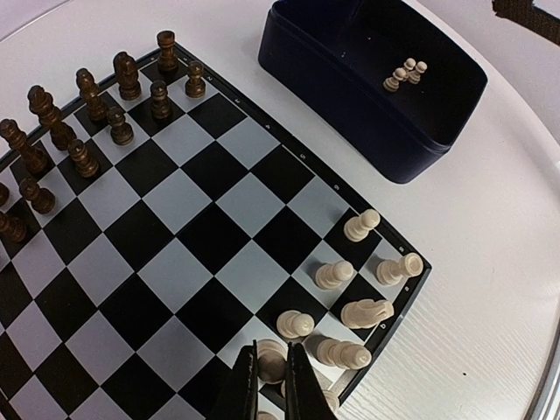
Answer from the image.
**Question:** Let me know the depth of pixel column 350, row 57. In inches, please.
**Answer:** 11.2 inches

**Question:** Give me the depth of pixel column 395, row 368. In inches, please.
**Answer:** 6.9 inches

**Question:** which one is more distant pixel column 321, row 31 or pixel column 311, row 276
**Answer:** pixel column 321, row 31

**Question:** What's the distance to pixel column 177, row 362 from the camera position in inches?
**Answer:** 5.5 inches

**Question:** Next: pixel column 236, row 79 or pixel column 123, row 280, which is closer to the camera?
**Answer:** pixel column 123, row 280

